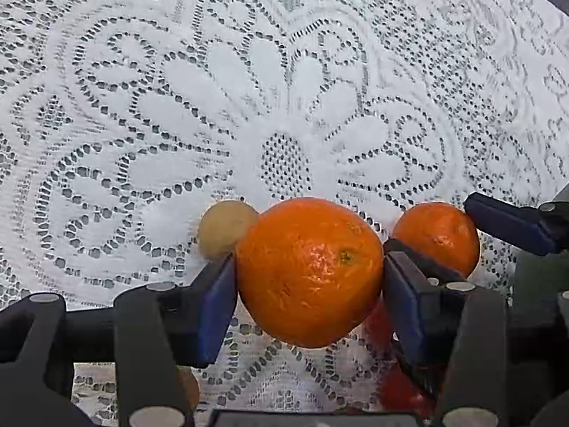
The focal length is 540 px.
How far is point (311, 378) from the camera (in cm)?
20.8
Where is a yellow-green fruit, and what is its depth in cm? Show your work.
Position in the image: (227, 221)
Endpoints: (201, 253), (242, 201)
Apparent span = sqrt((242 - 201)**2 + (253 - 201)**2) = 66 px
Real span ~ 2.6 cm
Distance from the camera = focal length * real span / apparent span = 540 * 2.6 / 66 = 21.3 cm
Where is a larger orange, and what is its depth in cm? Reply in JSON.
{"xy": [310, 262], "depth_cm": 13.7}
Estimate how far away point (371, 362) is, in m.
0.226
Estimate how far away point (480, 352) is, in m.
0.078
